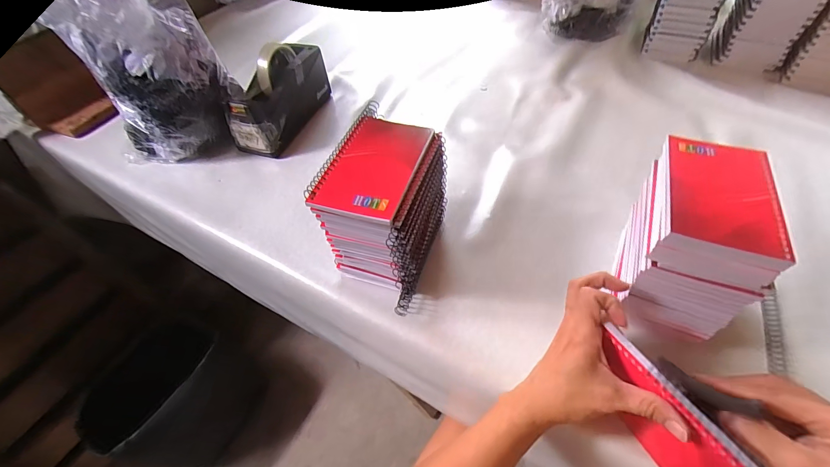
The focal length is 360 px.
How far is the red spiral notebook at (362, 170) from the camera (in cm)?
34.1
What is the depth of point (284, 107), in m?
0.553
